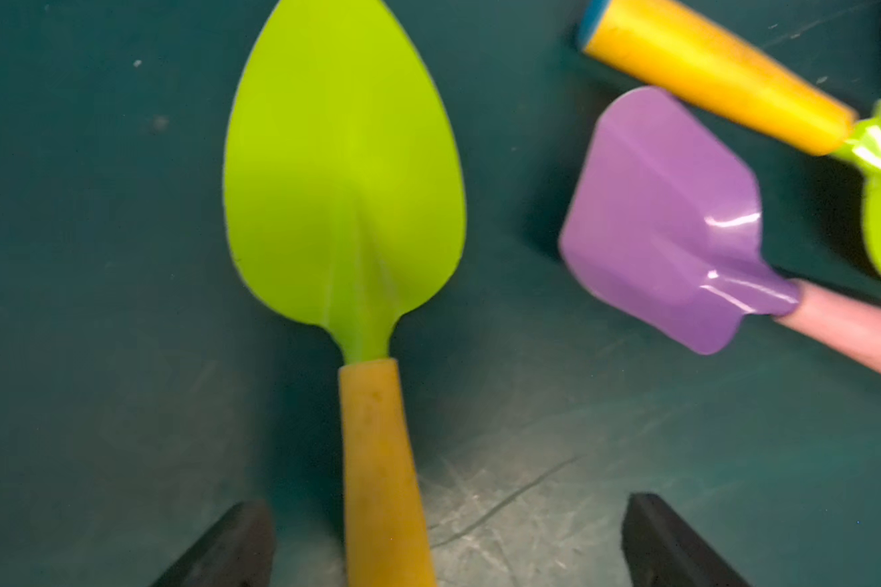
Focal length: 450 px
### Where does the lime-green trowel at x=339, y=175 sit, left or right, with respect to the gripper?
left

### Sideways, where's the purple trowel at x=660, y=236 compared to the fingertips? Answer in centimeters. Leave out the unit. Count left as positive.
-7.2

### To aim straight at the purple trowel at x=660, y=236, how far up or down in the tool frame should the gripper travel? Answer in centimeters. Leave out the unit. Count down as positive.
-2.2

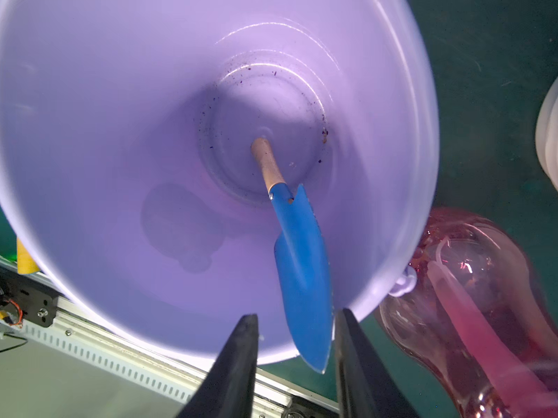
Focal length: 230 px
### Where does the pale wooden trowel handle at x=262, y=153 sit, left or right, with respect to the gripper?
left

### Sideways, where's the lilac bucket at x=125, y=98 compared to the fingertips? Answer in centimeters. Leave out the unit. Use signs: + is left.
11.0

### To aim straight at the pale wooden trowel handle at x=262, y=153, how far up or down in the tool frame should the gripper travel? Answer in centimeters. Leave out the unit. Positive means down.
-1.7

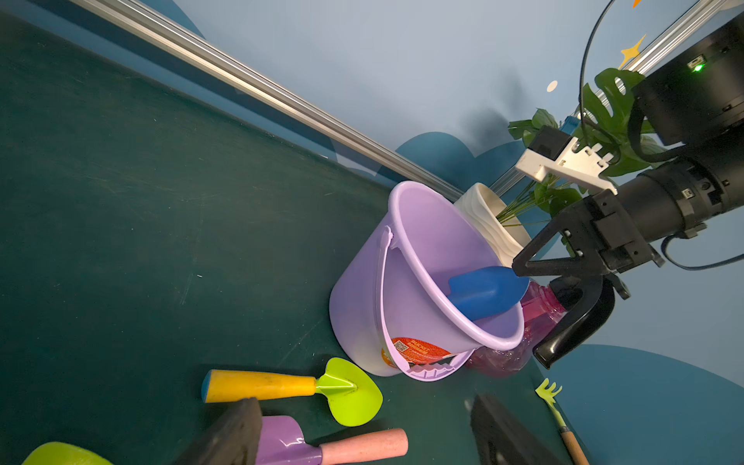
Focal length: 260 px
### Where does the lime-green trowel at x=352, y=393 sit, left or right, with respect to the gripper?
left

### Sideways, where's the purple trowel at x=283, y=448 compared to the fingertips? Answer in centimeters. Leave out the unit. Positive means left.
7.7

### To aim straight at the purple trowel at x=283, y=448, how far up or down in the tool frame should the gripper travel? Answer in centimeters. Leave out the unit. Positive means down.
16.8

